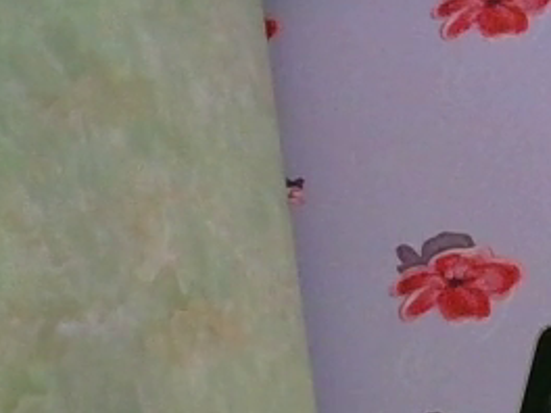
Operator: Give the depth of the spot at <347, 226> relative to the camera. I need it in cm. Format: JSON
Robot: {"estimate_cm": 78.5}
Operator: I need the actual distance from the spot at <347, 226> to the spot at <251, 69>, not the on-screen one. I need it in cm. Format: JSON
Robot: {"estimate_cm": 17.2}
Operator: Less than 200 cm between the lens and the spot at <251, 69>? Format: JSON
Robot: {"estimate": true}
